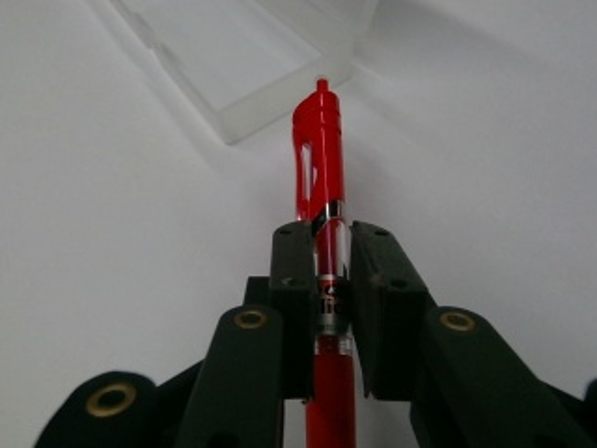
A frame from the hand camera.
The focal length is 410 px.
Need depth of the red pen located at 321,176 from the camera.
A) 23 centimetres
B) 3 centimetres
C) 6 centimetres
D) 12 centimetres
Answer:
D
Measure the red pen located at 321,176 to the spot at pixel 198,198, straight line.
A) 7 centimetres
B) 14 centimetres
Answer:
A
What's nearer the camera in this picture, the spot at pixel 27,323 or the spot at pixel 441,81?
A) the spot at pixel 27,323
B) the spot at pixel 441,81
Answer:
A
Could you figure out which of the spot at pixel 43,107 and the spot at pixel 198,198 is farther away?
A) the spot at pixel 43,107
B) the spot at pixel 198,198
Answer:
A
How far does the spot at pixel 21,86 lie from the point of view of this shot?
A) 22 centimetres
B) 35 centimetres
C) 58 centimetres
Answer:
A
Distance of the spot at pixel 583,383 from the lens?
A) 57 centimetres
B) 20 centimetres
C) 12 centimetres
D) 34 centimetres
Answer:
C
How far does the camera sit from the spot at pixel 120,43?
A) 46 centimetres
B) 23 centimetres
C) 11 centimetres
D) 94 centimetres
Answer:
B
